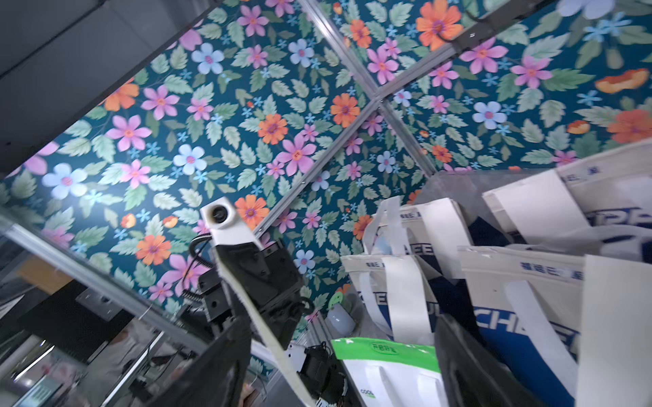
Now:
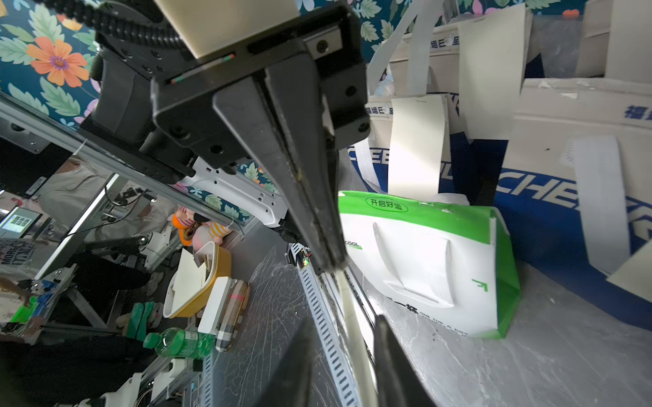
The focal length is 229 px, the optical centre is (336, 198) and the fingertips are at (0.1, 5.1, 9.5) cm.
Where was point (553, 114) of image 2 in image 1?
[484, 267]
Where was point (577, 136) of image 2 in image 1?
[505, 281]
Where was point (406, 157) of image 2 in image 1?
[401, 300]
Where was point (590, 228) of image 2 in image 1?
[544, 352]
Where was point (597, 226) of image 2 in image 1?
[547, 349]
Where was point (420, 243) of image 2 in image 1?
[418, 383]
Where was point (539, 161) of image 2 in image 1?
[496, 300]
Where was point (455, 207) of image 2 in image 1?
[428, 347]
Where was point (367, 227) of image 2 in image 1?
[375, 372]
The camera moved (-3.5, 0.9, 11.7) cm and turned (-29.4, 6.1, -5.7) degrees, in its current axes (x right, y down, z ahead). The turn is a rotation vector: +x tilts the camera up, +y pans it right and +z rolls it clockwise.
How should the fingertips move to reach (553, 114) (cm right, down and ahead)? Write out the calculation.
Match in image 1: (484, 267)
Lens distortion: small
Without the rotation = (484, 267) rotated by (29.4, -6.1, 5.7) degrees = (446, 158)
Parallax in x = 446 − 553 = -107 px
Pixels from centre = 446 − 336 = 110 px
Depth = (focal length × move right − pixels from centre × move ahead) ÷ parallax = (229 × (-3.5) − 110 × 11.7) ÷ (-107) = (-801.5 − 1287) ÷ (-107) = -2088.5 ÷ (-107) = 19.5 cm
Right of the camera ≈ 18.6 cm
Down from the camera ≈ -6.7 cm
From the fingertips = (right, down, depth) − fingertips = (18.6, -6.7, 19.5) − (0.1, 5.1, 9.5) = (18.5, -11.8, 10.0) cm
Between the fingers? no
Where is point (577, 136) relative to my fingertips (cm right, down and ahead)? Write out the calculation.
Match in image 1: (505, 281)
Lens distortion: small
Without the rotation = (505, 281) rotated by (29.4, -6.1, 5.7) degrees = (459, 172)
Parallax in x = 459 − 577 = -118 px
Pixels from centre = 459 − 336 = 123 px
Depth = (focal length × move right − pixels from centre × move ahead) ÷ parallax = (229 × (-3.5) − 123 × 11.7) ÷ (-118) = (-801.5 − 1439.1) ÷ (-118) = -2240.6 ÷ (-118) = 19.0 cm
Right of the camera ≈ 20.1 cm
Down from the camera ≈ -4.8 cm
From the fingertips = (right, down, depth) − fingertips = (20.1, -4.8, 19.0) − (0.1, 5.1, 9.5) = (20.0, -9.9, 9.5) cm
Between the fingers? no
